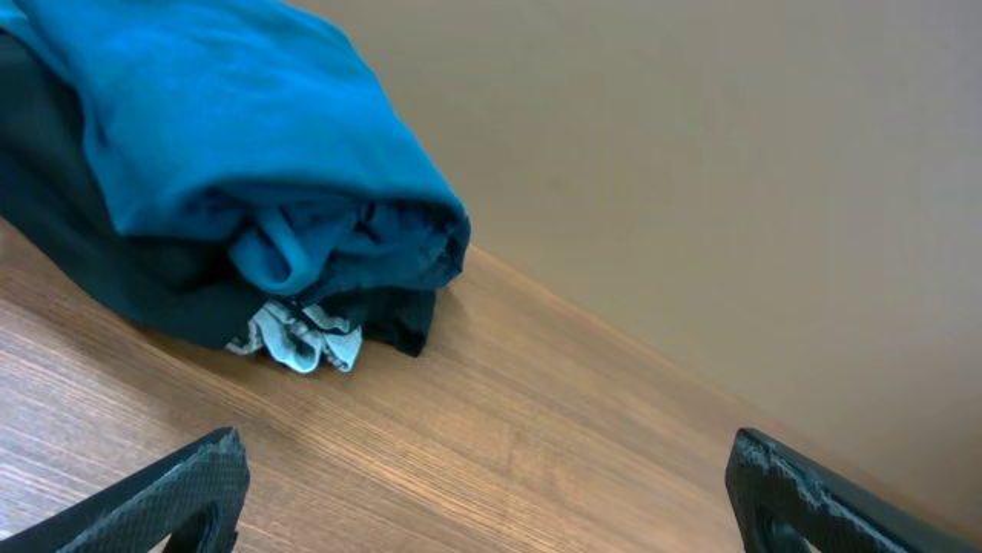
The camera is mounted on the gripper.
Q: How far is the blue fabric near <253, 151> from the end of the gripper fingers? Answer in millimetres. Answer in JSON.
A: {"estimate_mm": 187}
